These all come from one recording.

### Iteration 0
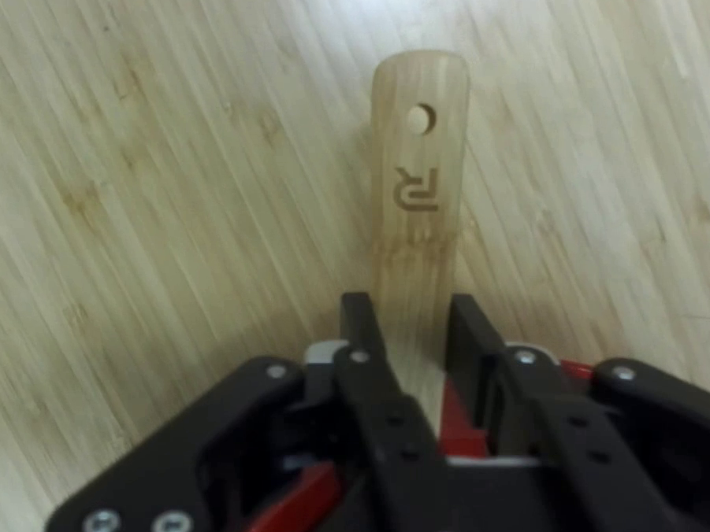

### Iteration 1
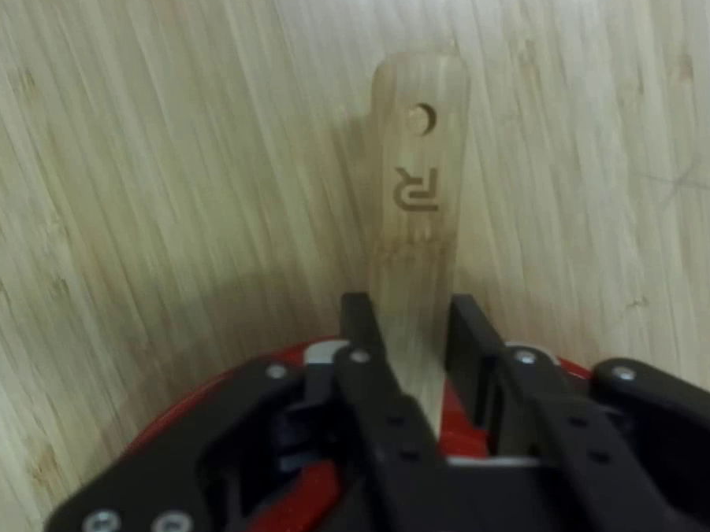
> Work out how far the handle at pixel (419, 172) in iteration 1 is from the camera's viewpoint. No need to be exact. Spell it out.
Fifteen centimetres
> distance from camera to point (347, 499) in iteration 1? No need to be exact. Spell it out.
Nine centimetres
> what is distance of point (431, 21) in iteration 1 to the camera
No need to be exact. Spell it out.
Nineteen centimetres
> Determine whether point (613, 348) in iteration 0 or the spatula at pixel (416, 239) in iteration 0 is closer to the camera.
The spatula at pixel (416, 239) in iteration 0
